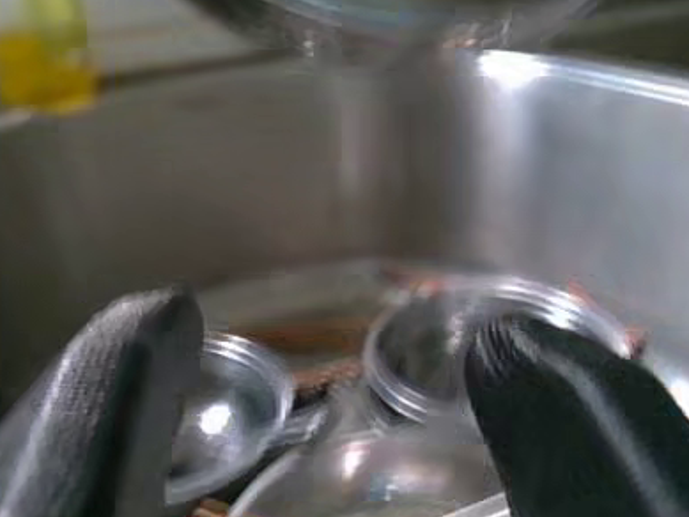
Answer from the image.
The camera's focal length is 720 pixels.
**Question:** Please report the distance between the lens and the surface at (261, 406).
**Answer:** 45.7 cm

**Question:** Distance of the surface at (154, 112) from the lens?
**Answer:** 52.3 cm

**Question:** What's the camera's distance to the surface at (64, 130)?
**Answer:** 48.6 cm

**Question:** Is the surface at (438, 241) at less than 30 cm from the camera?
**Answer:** No

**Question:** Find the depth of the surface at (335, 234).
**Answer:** 61.2 cm

